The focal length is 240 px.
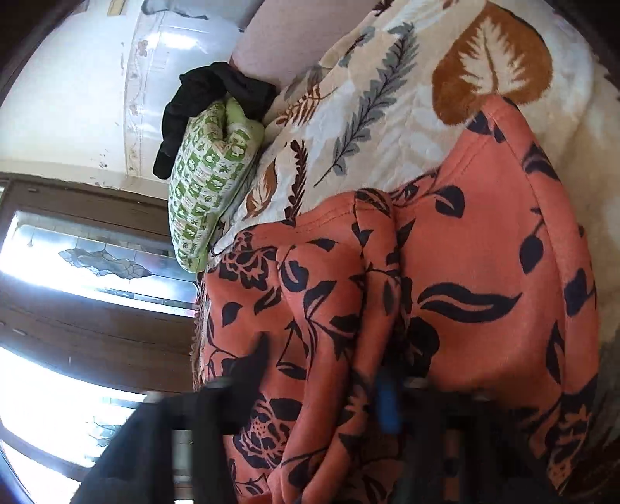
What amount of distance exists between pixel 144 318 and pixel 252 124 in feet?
3.175

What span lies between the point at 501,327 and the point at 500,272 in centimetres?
2.1

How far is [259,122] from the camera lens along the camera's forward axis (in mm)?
434

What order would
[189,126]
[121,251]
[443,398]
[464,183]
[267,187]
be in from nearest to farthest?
1. [443,398]
2. [464,183]
3. [267,187]
4. [189,126]
5. [121,251]

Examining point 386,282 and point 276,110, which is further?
point 276,110

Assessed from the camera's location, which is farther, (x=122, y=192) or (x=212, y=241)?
(x=122, y=192)

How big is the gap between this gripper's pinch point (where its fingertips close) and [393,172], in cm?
13.4

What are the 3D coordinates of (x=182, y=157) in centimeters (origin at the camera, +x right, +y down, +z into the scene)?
(-31.0, -27.2, 45.0)

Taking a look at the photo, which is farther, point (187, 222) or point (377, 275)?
point (187, 222)

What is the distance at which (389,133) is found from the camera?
0.172 metres

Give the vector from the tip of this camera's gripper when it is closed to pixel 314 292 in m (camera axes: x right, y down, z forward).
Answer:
(-0.001, -0.028, -0.028)

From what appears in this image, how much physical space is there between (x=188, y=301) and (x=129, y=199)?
0.653 metres

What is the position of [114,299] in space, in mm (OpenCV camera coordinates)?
(-945, 124, 829)

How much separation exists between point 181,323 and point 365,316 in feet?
3.712

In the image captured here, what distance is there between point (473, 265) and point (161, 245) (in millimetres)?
1280

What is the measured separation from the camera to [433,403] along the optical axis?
0.063m

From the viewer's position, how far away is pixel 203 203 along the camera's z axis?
1.621ft

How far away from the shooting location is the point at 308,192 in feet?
0.881

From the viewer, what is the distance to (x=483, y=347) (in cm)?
7.3

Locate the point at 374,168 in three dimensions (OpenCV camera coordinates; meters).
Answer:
(0.051, -0.089, 0.183)

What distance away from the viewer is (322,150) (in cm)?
25.8

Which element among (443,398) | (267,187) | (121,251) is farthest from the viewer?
(121,251)

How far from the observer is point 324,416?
0.083 m

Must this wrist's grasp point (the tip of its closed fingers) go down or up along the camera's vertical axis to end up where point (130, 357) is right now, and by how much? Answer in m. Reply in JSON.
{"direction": "down", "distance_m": 0.353}

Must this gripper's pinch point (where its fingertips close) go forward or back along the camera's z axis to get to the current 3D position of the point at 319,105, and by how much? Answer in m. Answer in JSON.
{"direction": "forward", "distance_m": 0.152}

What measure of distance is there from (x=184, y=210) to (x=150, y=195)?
79.3 cm

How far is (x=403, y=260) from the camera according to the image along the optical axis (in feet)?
0.370
